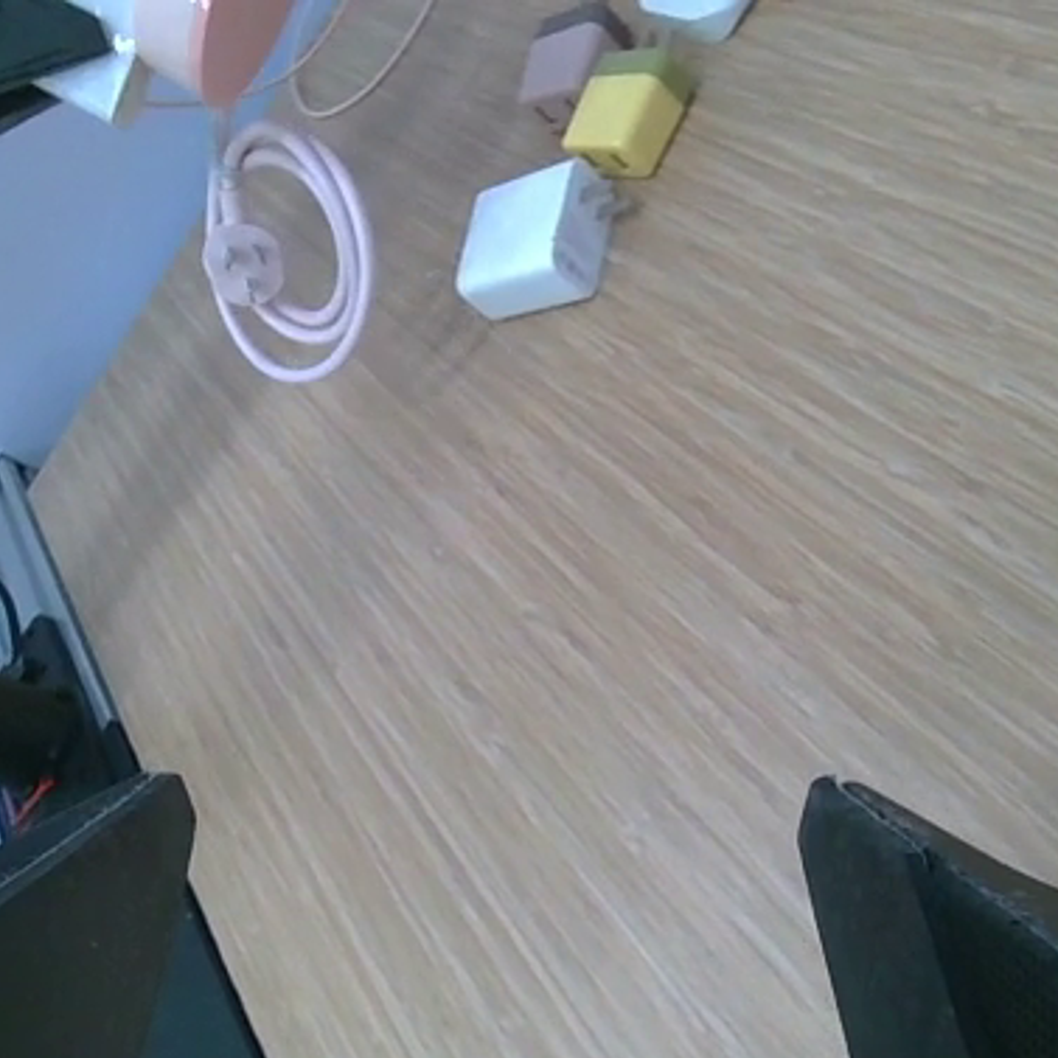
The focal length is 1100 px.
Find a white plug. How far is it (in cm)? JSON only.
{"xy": [540, 231], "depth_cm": 45.4}
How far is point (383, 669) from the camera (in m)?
0.485
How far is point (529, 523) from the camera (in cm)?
45.3
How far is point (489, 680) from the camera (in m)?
0.441
